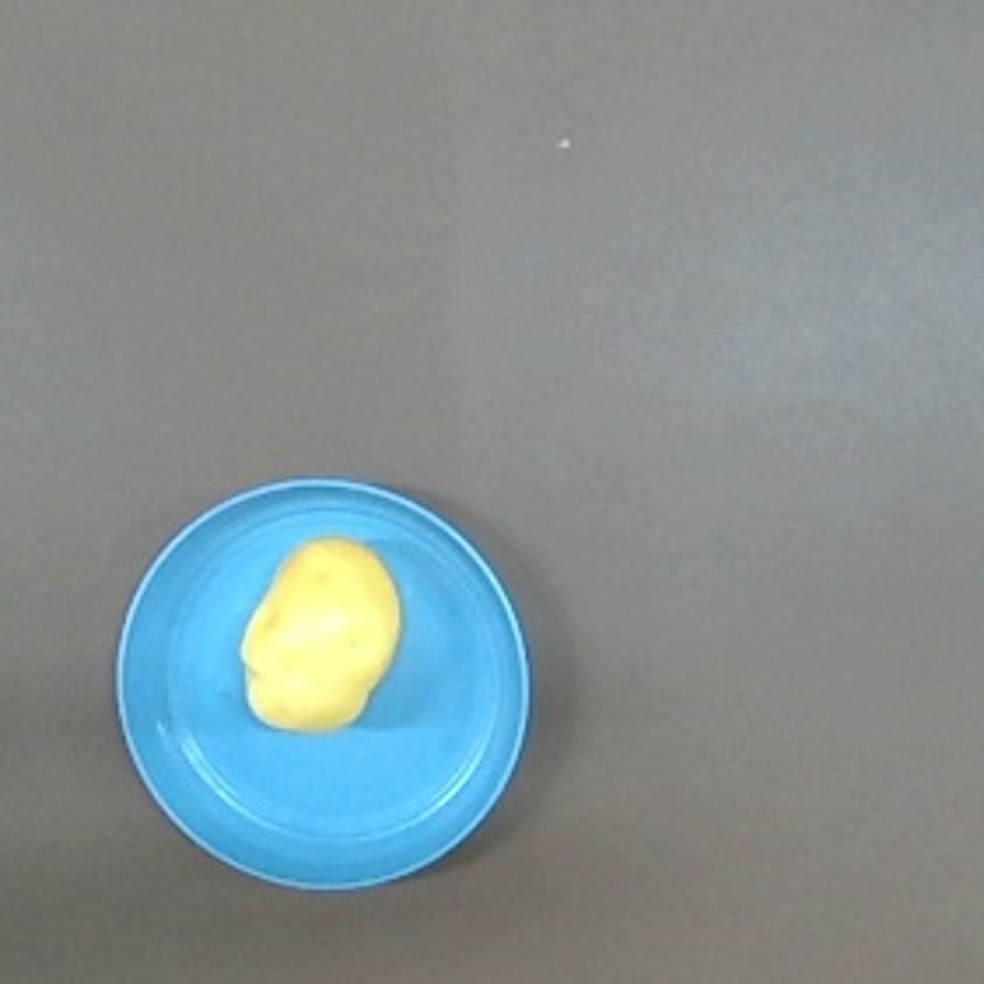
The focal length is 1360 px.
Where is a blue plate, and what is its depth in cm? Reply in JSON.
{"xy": [355, 807], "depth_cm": 66.8}
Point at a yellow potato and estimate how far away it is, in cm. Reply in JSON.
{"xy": [323, 632], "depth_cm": 60.6}
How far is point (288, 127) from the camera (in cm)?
64.6
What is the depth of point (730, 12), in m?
0.637
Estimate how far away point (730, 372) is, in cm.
65.5
